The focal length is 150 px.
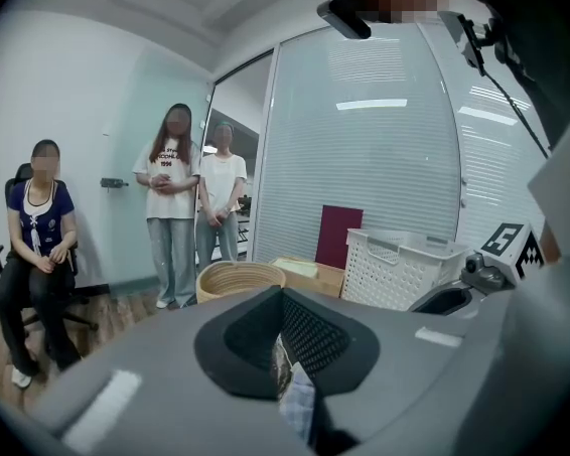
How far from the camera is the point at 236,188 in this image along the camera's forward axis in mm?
1174

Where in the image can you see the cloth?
(299, 403)

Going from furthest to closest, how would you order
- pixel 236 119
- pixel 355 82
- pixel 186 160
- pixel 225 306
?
pixel 236 119 > pixel 186 160 > pixel 355 82 > pixel 225 306

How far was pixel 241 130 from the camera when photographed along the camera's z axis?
2198 millimetres

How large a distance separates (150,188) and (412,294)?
1.437 metres

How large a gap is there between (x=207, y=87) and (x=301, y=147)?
161.1 centimetres

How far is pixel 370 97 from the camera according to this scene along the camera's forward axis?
589 mm

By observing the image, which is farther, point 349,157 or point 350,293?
point 349,157

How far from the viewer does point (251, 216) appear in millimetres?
1029

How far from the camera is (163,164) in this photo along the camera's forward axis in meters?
0.873

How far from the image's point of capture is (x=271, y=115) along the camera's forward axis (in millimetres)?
904

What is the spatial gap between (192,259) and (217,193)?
58.5cm

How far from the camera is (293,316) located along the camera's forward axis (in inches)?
3.39

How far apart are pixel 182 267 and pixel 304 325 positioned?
1.327 metres

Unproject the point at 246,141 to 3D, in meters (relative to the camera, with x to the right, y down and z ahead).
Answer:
(-0.671, -1.501, 2.342)

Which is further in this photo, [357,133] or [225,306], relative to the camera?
[357,133]

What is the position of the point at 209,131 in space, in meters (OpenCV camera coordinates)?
(-0.926, -1.184, 1.537)

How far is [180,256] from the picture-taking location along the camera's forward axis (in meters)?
1.058
